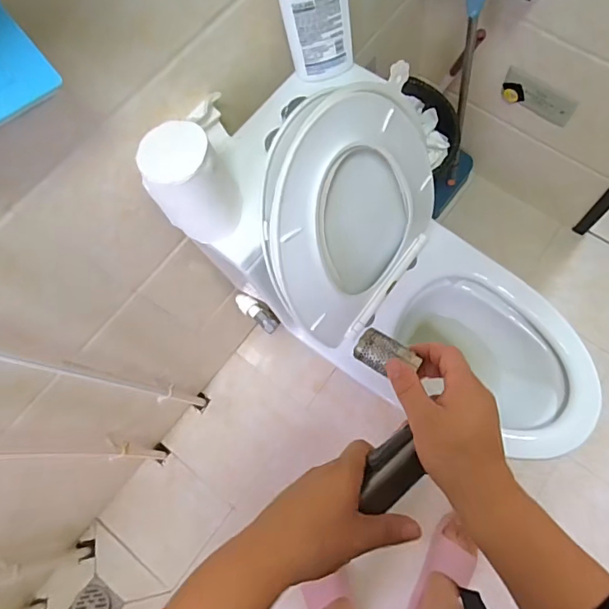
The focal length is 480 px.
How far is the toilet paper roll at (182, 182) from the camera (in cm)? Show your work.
Edge pixels: (152, 128), (224, 239)
True size ~ 16.3 cm
Apparent size = sqrt((224 - 152)**2 + (239 - 128)**2) = 132 px
Distance from the camera = focal length * true size / apparent size = 480 * 16.3 / 132 = 59.3 cm
